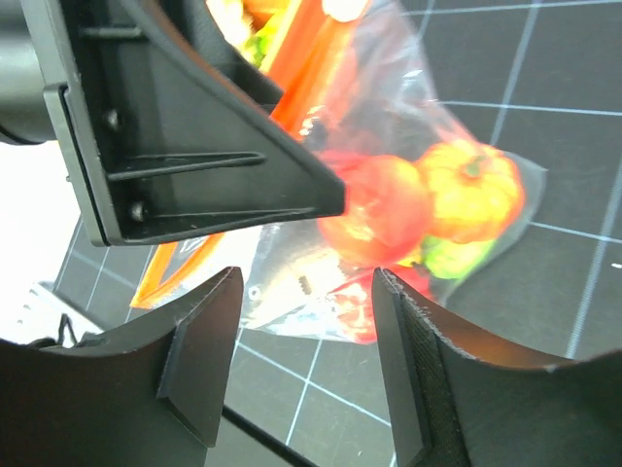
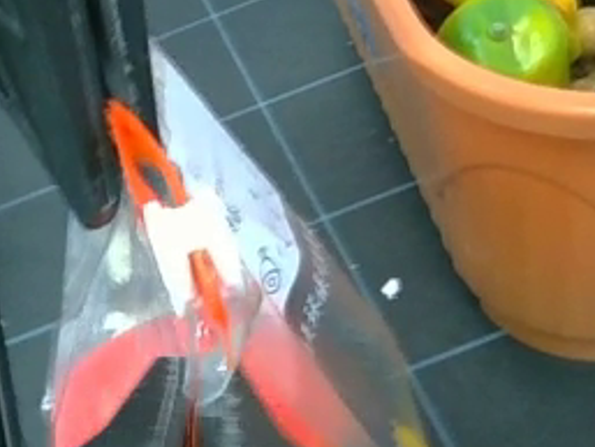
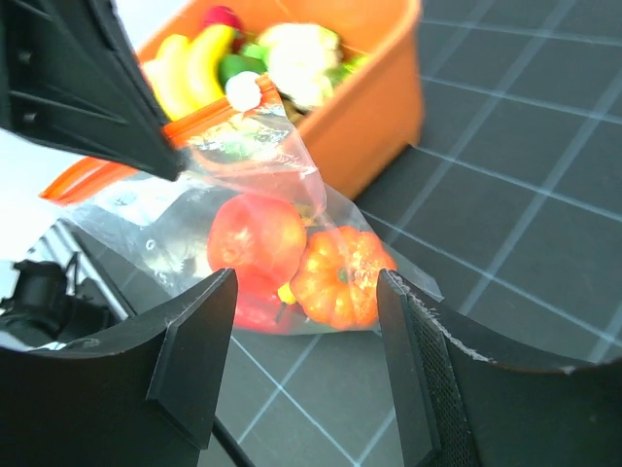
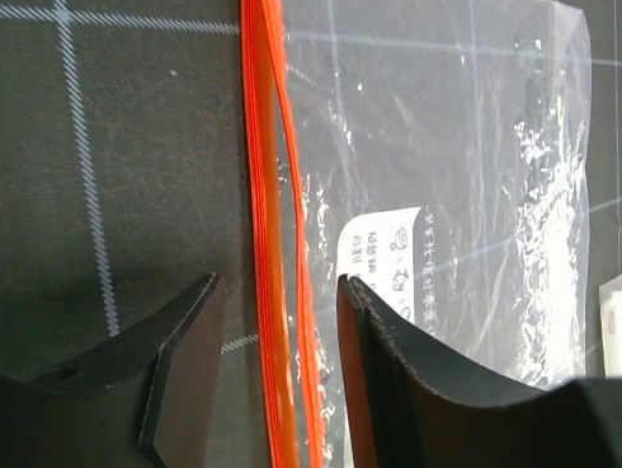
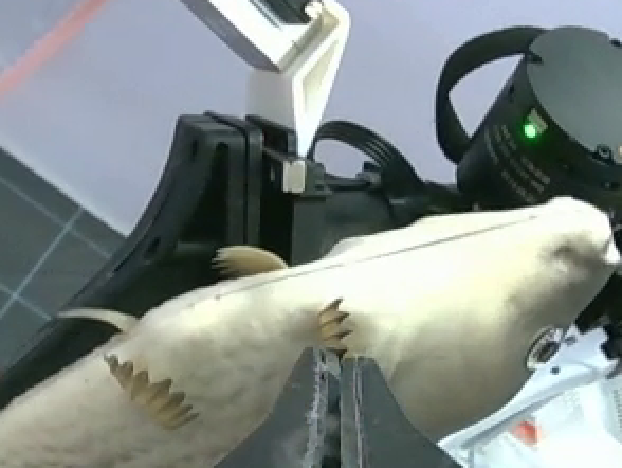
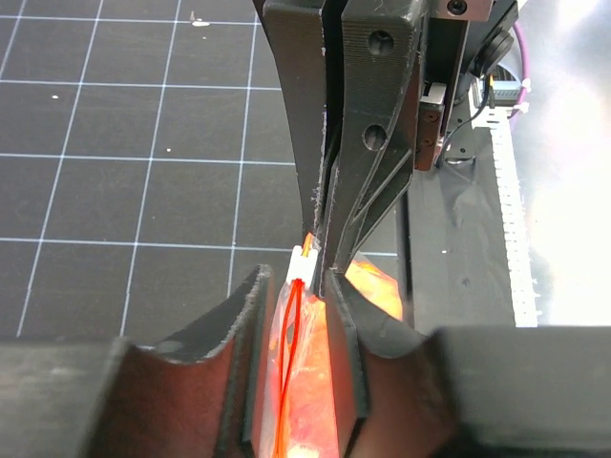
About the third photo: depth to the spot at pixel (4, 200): 66.7 cm
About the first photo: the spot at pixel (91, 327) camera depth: 60.0 cm
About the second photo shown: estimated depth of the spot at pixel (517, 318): 39.0 cm
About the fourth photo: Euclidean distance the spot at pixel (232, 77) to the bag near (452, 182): 13.7 cm
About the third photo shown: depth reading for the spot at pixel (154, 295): 54.5 cm
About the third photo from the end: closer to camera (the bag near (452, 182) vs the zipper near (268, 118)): the zipper
